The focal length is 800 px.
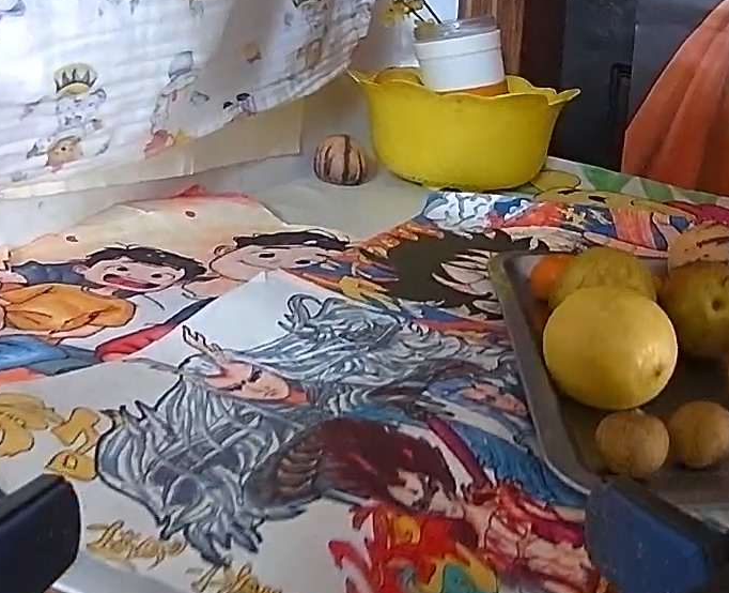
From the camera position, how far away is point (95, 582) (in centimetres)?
19.4

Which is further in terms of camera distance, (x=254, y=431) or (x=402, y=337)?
(x=402, y=337)

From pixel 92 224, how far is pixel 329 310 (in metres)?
0.20

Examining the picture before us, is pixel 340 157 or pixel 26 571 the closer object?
pixel 26 571

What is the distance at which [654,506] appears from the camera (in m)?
0.12

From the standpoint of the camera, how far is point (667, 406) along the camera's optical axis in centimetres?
34.5

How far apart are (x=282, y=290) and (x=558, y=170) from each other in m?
0.49

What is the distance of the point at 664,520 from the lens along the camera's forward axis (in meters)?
0.11

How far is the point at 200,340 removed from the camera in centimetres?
37.3

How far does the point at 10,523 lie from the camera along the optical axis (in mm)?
107

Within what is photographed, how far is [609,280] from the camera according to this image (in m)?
0.38

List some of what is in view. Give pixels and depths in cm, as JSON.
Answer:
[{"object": "yellow lemon", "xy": [610, 348], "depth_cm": 32.1}, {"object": "yellow bowl", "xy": [461, 137], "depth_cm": 69.3}, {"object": "white-capped jar", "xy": [461, 57], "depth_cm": 69.7}]

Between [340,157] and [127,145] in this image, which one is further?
[340,157]

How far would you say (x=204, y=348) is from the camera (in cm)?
36.8

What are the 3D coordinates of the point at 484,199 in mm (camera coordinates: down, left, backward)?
(-80, -100, -648)

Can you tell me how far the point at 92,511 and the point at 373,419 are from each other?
0.12 meters

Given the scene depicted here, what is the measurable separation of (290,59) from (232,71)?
0.07 m

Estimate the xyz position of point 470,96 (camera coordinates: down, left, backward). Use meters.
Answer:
(-0.170, -0.092, -0.660)
